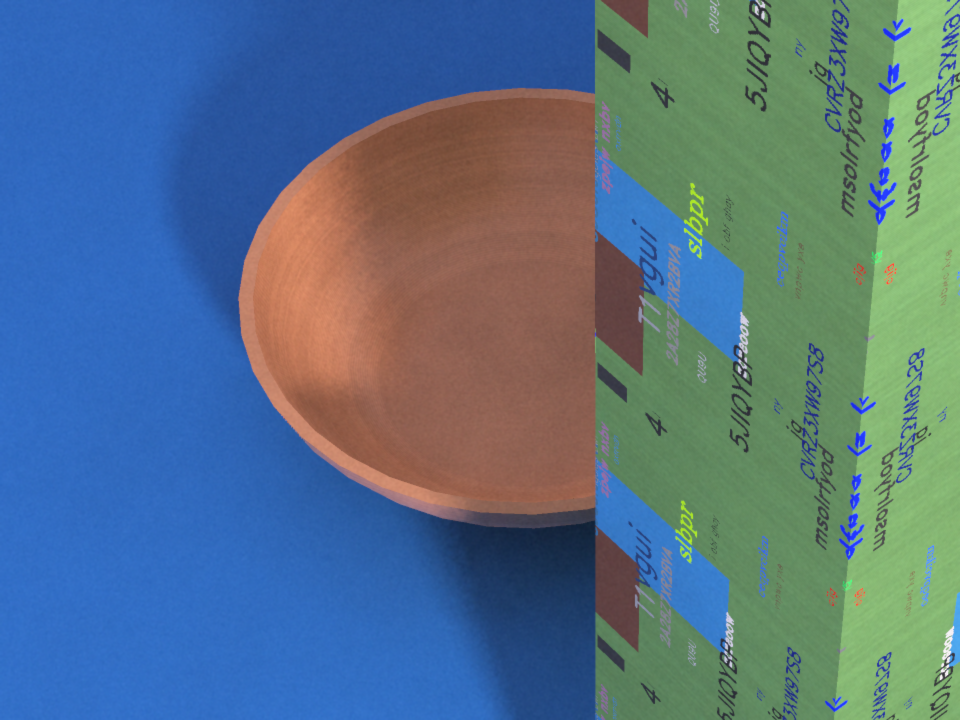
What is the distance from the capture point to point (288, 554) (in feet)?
2.292

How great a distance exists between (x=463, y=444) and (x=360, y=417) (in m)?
0.022

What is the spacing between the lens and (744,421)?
479mm

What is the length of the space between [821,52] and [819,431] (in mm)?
68

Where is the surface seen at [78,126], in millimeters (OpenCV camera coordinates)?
(-92, -54, 783)

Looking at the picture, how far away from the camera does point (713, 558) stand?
509mm

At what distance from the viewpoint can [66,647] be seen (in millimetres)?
685

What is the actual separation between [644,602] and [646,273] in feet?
0.249

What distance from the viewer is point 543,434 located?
2.339 feet

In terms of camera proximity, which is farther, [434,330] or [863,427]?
[434,330]

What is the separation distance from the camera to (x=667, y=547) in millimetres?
520

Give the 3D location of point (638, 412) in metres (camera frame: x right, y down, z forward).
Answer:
(0.023, 0.008, 0.504)

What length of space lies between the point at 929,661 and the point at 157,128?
31.9 cm

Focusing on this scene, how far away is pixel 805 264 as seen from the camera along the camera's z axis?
443mm

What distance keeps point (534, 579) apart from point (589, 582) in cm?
1.1

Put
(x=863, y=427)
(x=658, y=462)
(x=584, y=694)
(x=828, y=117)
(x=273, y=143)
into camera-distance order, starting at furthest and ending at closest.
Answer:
1. (x=273, y=143)
2. (x=584, y=694)
3. (x=658, y=462)
4. (x=863, y=427)
5. (x=828, y=117)

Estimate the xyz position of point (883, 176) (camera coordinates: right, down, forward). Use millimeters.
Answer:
(49, -23, 417)

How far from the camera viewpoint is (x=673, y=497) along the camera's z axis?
0.509m

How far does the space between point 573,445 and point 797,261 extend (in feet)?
0.883

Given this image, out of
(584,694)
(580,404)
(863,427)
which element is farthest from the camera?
(580,404)

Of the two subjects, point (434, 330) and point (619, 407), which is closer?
point (619, 407)

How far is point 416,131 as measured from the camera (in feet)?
2.432

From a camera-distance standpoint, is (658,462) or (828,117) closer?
(828,117)
